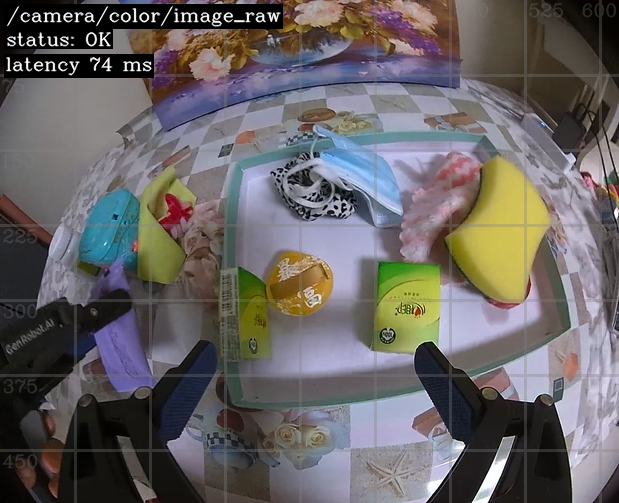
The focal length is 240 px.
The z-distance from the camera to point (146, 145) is 368mm.
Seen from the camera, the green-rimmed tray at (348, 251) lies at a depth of 198mm.
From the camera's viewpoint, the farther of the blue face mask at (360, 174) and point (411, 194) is point (411, 194).
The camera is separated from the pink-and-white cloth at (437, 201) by 159mm.
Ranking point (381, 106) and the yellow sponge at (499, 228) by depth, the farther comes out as point (381, 106).
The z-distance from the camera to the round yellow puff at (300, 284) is 175mm.
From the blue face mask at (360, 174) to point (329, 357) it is 142mm.
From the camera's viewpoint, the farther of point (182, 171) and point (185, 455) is point (182, 171).
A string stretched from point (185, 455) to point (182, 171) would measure 361mm.
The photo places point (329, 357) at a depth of 171mm.
